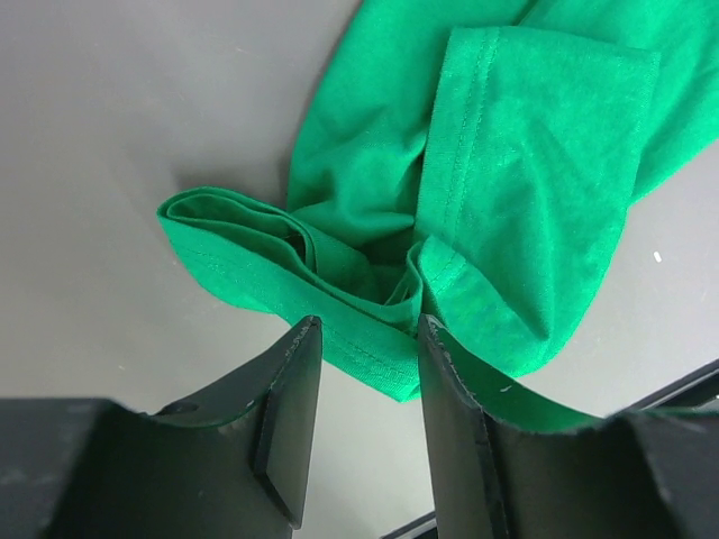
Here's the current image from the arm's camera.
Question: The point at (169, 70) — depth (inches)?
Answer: 6.9 in

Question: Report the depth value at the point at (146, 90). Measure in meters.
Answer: 0.178 m

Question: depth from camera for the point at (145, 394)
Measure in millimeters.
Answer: 244 mm

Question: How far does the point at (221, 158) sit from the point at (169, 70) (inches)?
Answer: 1.6 in

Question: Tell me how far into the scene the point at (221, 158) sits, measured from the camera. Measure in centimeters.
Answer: 19.6 cm

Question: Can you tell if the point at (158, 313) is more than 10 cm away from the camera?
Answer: yes

